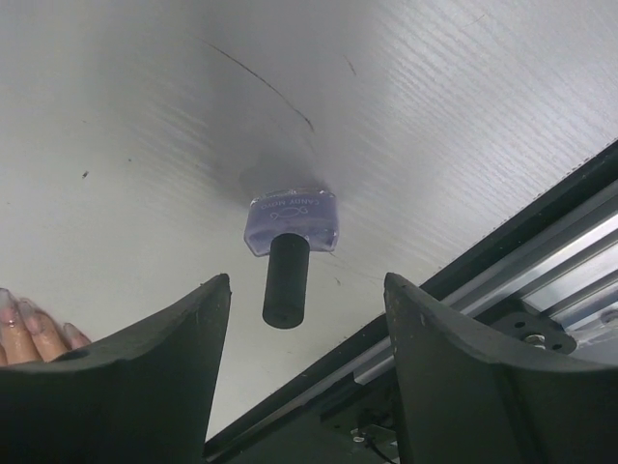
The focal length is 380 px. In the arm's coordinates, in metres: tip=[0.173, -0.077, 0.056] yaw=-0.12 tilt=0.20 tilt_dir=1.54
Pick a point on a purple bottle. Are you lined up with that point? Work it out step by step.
Purple bottle: pixel (301, 212)
Going straight down, the gripper lands at: (306, 281)
Error right in the image ≈ -0.003 m
Error up in the image ≈ 0.016 m
Image right, in the arm's axes = (cos(yaw), sin(yaw)) = (cos(-0.12), sin(-0.12)) = (0.993, -0.120)
Image up, in the arm's axes = (-sin(yaw), cos(yaw)) = (0.120, 0.993)
Move = error right · image right + error up · image up = -0.003 · (0.993, -0.120) + 0.016 · (0.120, 0.993) = (-0.001, 0.016) m
Goal = tip + move = (0.173, -0.077) + (-0.001, 0.016) = (0.172, -0.061) m
Distance to move = √((-0.001)² + 0.016²) = 0.016 m
Lined up (within 0.02 m)? 0.016 < 0.02, so yes
